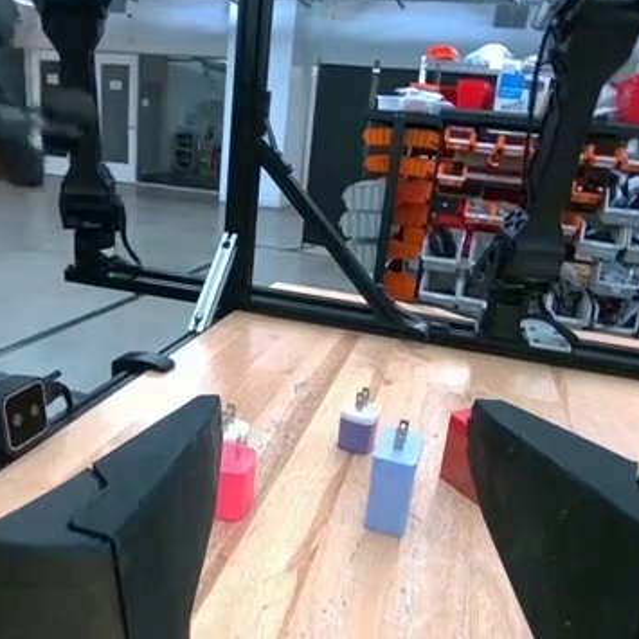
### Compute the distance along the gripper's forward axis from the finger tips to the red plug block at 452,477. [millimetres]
280 mm

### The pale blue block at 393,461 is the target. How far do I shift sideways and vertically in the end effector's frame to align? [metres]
0.059 m right, 0.162 m down

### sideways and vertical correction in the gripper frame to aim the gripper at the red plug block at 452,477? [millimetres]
118 mm right, 217 mm down

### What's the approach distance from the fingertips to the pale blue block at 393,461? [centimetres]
22.2 cm

